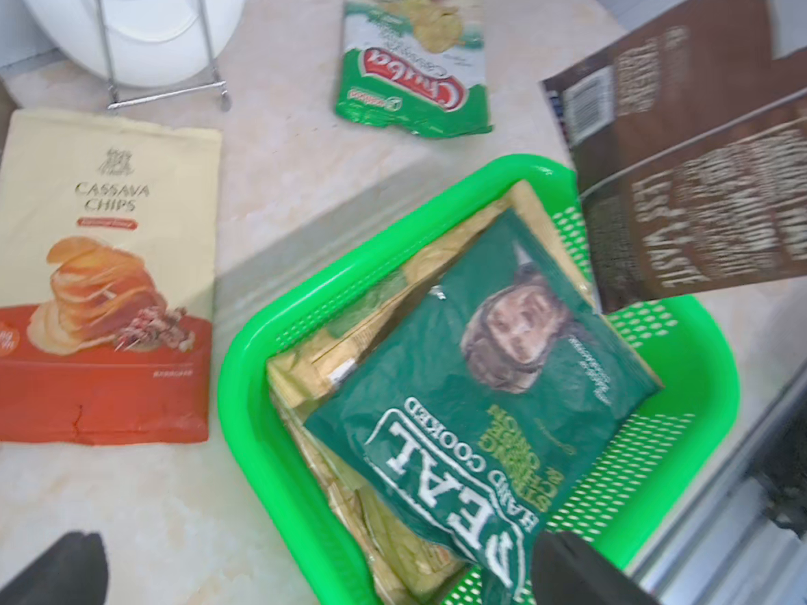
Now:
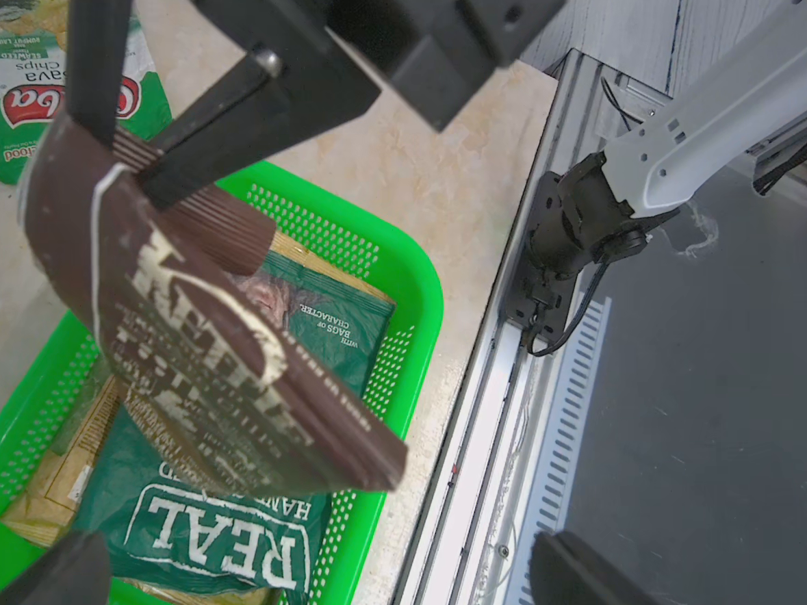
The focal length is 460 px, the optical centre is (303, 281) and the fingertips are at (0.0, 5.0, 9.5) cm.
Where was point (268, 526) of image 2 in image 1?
[495, 513]
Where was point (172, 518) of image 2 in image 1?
[410, 449]
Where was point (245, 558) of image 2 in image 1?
[471, 526]
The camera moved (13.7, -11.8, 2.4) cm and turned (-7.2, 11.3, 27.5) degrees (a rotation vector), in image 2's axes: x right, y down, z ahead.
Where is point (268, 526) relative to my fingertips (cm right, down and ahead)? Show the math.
Same point in image 1: (495, 513)
Lens distortion: small
Corrected for the turn = (495, 513) rotated by (7.2, -11.3, -27.5) degrees = (454, 352)
Parallax in x = 454 - 268 = 186 px
Pixels from centre = 454 - 303 = 151 px
Depth = (focal length * move right - pixels from centre * move ahead) / parallax = (460 * 13.7 - 151 * 2.4) / 186 = (6302 - 362.4) / 186 = 5939.6 / 186 = 31.9 cm
Right of the camera: about -2.5 cm
Down from the camera: about 15.9 cm
Offset = (right, down, depth) - fingertips = (-2.5, 15.9, 31.9) - (0.0, 5.0, 9.5) = (-2.5, 10.9, 22.4) cm
Is that point where the fingertips would close? no
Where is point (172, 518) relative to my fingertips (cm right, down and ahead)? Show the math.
Same point in image 1: (410, 449)
Lens distortion: small
Corrected for the turn = (410, 449) rotated by (7.2, -11.3, -27.5) degrees = (366, 341)
Parallax in x = 366 - 172 = 194 px
Pixels from centre = 366 - 303 = 63 px
Depth = (focal length * move right - pixels from centre * move ahead) / parallax = (460 * 13.7 - 63 * 2.4) / 194 = (6302 - 151.2) / 194 = 6150.8 / 194 = 31.7 cm
Right of the camera: about -9.1 cm
Down from the camera: about 15.2 cm
Offset = (right, down, depth) - fingertips = (-9.1, 15.2, 31.7) - (0.0, 5.0, 9.5) = (-9.1, 10.2, 22.2) cm
Is that point where the fingertips would close? no
